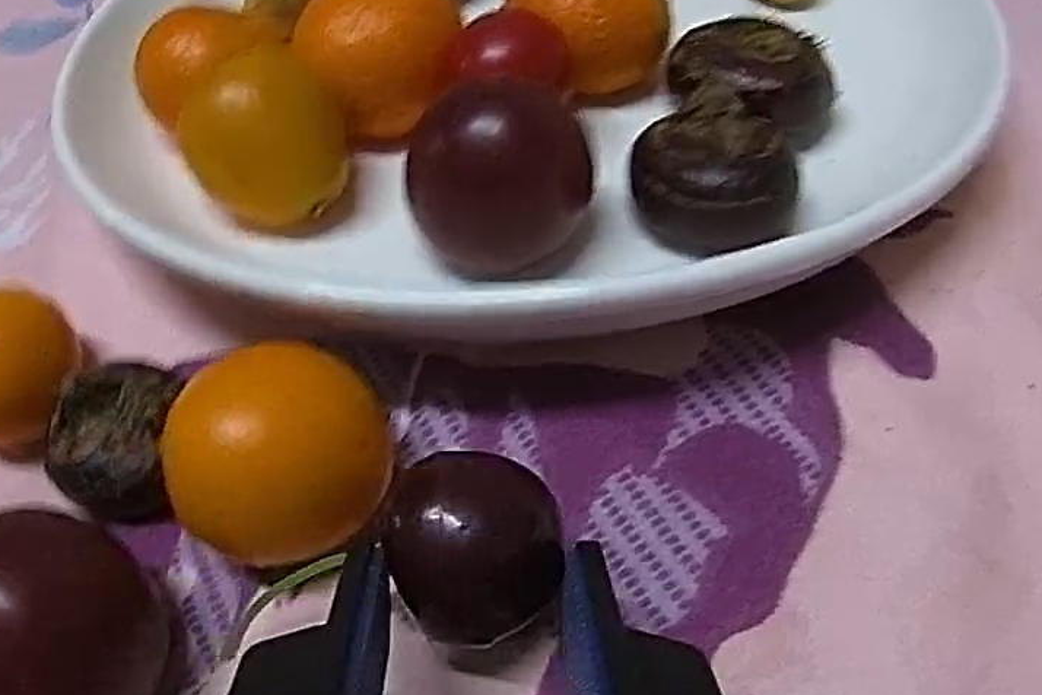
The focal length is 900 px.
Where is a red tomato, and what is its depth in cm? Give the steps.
Position in the image: (508, 43)
Edge pixels: (451, 43), (569, 52)
Size in the image = √((569 − 451)² + (52 − 43)²) = 118 px
Real size ≈ 2.7 cm
Distance = focal length × real size ÷ size in the image = 900 × 2.7 ÷ 118 = 20.6 cm
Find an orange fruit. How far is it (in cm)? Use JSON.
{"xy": [272, 451], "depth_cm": 13.4}
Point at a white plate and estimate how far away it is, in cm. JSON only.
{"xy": [912, 29], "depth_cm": 21.7}
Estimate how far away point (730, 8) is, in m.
0.254
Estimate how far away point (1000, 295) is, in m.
0.169
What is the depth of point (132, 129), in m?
0.221
